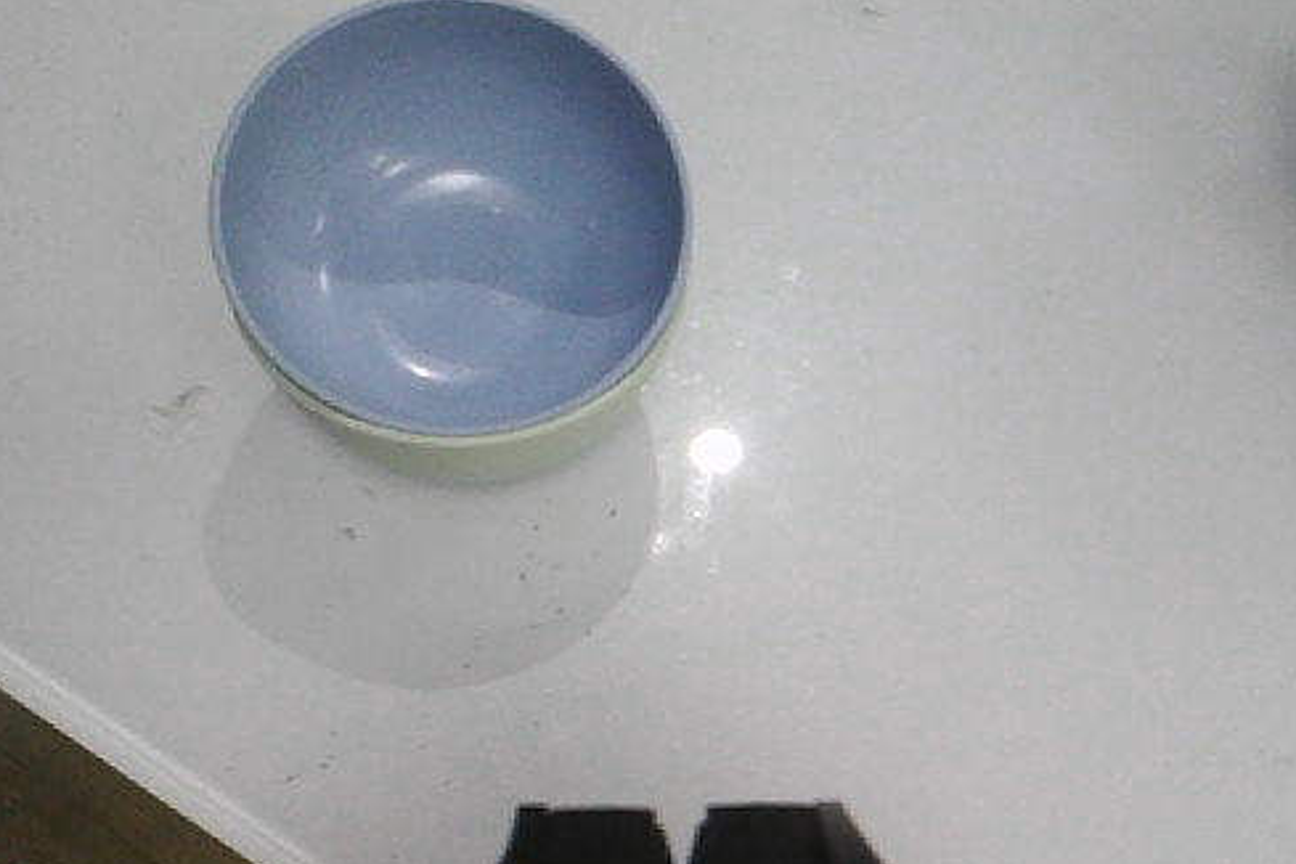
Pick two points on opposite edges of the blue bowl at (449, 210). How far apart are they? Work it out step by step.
Actual size ≈ 13.3 cm
Edge pixels: (213, 219), (687, 219)
Size in pixels = 687 − 213 = 474 px
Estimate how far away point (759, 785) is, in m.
0.377
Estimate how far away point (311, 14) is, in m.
0.509
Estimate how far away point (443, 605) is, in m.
0.397
